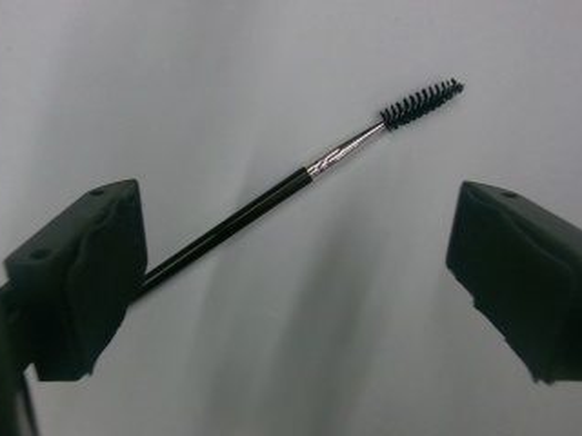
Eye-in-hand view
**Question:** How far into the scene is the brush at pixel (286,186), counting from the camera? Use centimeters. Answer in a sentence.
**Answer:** The brush at pixel (286,186) lies at roughly 13.8 cm from the camera.

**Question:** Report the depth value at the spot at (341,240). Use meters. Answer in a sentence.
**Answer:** From the lens, the spot at (341,240) is about 0.141 m away.

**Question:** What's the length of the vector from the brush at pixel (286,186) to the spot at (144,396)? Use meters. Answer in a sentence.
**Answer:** The direct distance between the brush at pixel (286,186) and the spot at (144,396) works out to 0.094 m.

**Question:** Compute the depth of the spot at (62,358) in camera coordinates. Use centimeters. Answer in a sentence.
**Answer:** From where the picture was taken, the spot at (62,358) is about 6.8 cm away.

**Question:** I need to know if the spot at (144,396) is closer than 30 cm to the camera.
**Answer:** Yes.

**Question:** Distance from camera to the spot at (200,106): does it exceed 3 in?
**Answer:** Yes.

